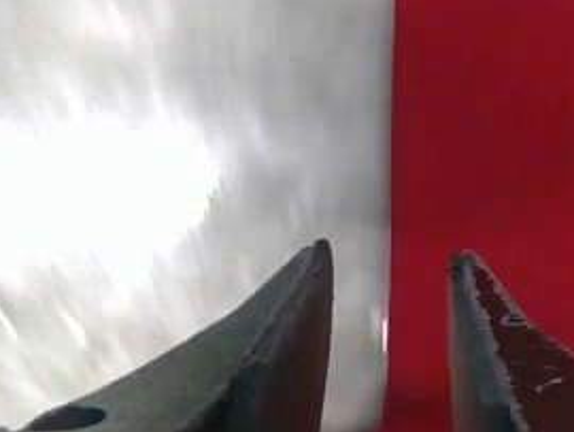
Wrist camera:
**Question:** The spot at pixel <479, 405> and the spot at pixel <18, 241>: which is further from the camera?
**Answer:** the spot at pixel <18, 241>

**Question:** The spot at pixel <555, 50> and the spot at pixel <445, 356>: which is further from the camera?
**Answer:** the spot at pixel <445, 356>

**Question:** Let me know the depth of the spot at pixel <3, 69>. Report lengths in metres. No need to be exact.
**Answer:** 0.17m

**Question:** How far away does the spot at pixel <251, 111> sit from the point where this was shot (metres)? No need to be exact.
**Answer:** 0.17m

